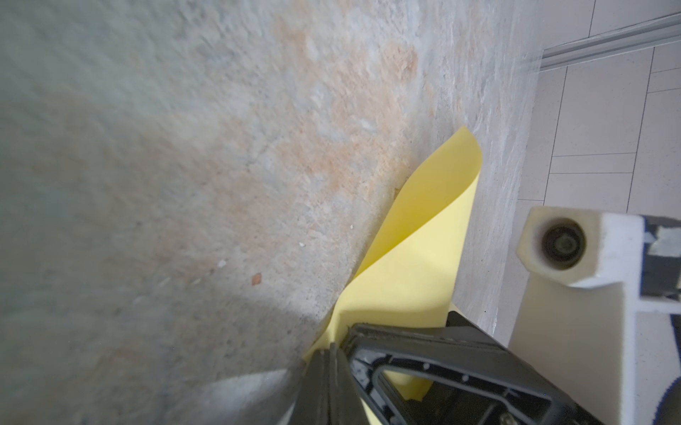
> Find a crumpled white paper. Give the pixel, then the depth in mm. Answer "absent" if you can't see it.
absent
